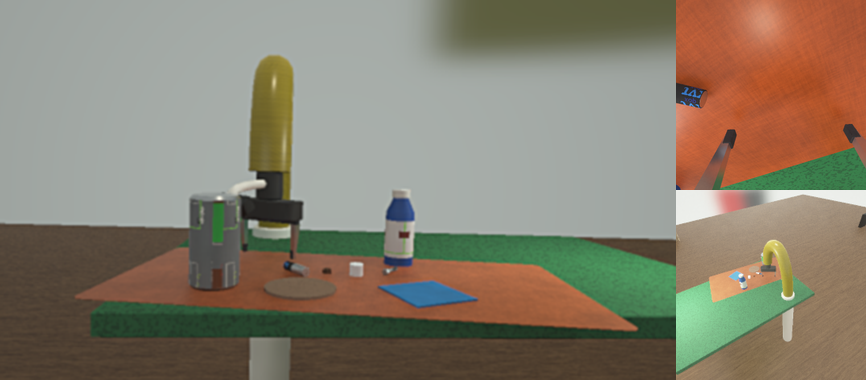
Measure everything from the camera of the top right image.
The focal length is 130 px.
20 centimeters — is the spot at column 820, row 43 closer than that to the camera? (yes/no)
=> Yes.
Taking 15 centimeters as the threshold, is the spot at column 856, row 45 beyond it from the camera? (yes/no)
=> No.
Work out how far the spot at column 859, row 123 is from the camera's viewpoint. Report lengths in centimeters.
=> 11.9 centimeters.
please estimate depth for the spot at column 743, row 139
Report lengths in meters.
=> 0.136 meters.
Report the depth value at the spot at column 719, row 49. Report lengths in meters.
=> 0.089 meters.
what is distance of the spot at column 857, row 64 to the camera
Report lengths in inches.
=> 3.5 inches.
